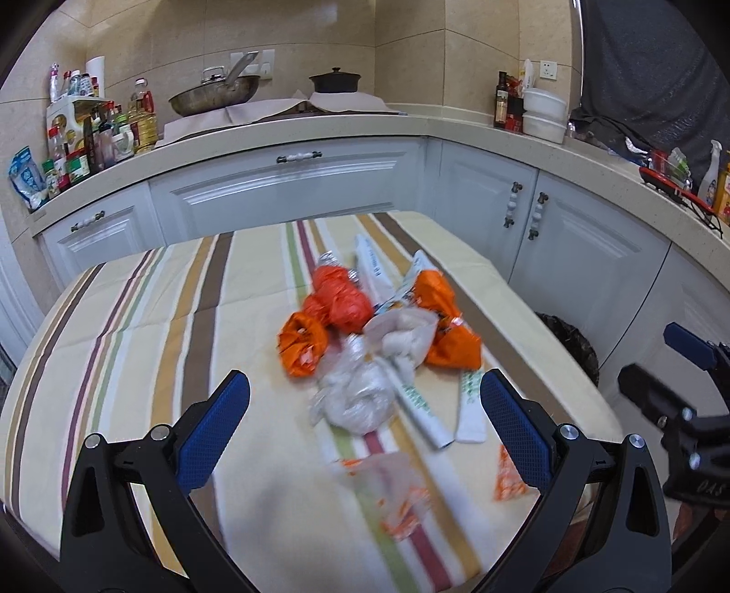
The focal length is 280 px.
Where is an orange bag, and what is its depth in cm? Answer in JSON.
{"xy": [302, 336], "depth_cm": 22.6}
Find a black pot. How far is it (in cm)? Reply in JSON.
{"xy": [336, 81], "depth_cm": 76.2}
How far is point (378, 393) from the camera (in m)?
0.186
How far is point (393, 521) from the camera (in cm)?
12.9
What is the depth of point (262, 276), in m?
0.346
